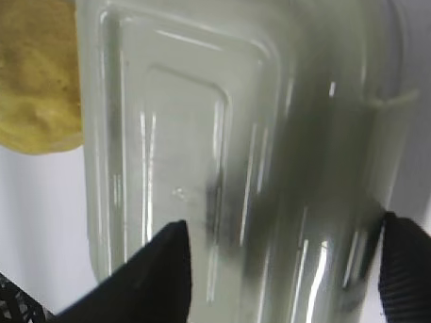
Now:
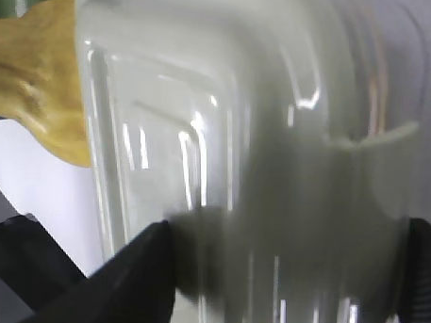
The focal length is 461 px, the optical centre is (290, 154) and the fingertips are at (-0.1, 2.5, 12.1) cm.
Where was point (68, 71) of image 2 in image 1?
[20, 58]
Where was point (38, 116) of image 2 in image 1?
out of view
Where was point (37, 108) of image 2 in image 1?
out of view
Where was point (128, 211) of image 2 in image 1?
[131, 171]
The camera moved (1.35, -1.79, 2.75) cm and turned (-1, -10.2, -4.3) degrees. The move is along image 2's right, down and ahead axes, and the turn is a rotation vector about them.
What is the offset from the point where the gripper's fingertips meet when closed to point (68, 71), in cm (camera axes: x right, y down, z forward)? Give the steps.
Same point in image 1: (20, 58)
Lens distortion: small
With the camera's turn undone = (20, 58) rotated by (1, 10.2, 4.3) degrees = (127, 42)
Disparity in x = 127 - 68 = 59 px
Pixels from centre = 127 - 290 = -163 px
Depth = (focal length × move right - pixels from centre × move ahead) / disparity = (461 × 1.35 - (-163) × 2.75) / 59 = (622.35 - (-448.25)) / 59 = 1070.6 / 59 = 18.1 cm
Right of the camera = (x - centre x) × depth / focal length = (68 - 290) × 18.1 / 461 = -8.7 cm
Down from the camera = (y - centre y) × depth / focal length = (71 - 154) × 18.1 / 461 = -3.3 cm
Offset = (right, down, depth) - fingertips = (-8.7, -3.3, 18.1) - (-0.1, 2.5, 12.1) = (-8.6, -5.8, 6.0) cm
Between the fingers? no
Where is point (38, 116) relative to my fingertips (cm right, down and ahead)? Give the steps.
Same point in image 1: out of view, so can't triangulate
Estimated depth ≈ 18.6 cm
Right of the camera = (x - centre x) × depth / focal length = (38 - 290) × 18.6 / 461 = -10.2 cm
Down from the camera = (y - centre y) × depth / focal length = (116 - 154) × 18.6 / 461 = -1.5 cm
Offset = (right, down, depth) - fingertips = (-10.2, -1.5, 18.6) - (-0.1, 2.5, 12.1) = (-10.1, -4.0, 6.5) cm
Between the fingers? no
